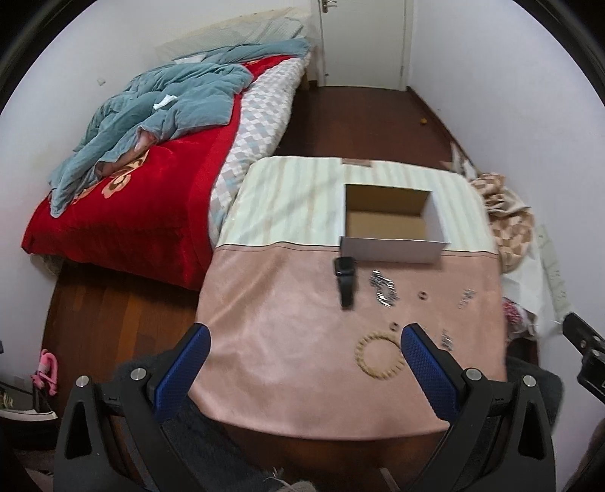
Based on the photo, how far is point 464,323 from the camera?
319 mm

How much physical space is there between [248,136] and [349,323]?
1.895 feet

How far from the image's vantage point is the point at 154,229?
0.492m

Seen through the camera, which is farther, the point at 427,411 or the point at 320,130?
the point at 320,130

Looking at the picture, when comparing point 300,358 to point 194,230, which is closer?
point 300,358

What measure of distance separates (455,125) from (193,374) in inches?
71.59

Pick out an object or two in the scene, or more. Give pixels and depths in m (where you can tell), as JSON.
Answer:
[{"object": "bead bracelet", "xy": [378, 355]}, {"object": "bed", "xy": [124, 204], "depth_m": 0.479}, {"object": "table", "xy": [280, 341], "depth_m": 0.338}]

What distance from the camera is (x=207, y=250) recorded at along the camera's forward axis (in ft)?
1.640

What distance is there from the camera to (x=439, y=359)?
0.249 feet

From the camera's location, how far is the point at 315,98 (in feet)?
5.767

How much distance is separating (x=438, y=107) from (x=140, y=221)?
2029 mm

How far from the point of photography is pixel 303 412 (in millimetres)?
280

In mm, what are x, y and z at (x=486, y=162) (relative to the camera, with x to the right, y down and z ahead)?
(1023, -527, 922)

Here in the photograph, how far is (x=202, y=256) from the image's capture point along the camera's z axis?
1.686ft

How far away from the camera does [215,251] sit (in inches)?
17.02

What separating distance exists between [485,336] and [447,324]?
0.088m

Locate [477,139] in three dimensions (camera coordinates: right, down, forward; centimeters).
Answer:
(102.6, -69.7, 95.8)

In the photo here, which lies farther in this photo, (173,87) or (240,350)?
(173,87)
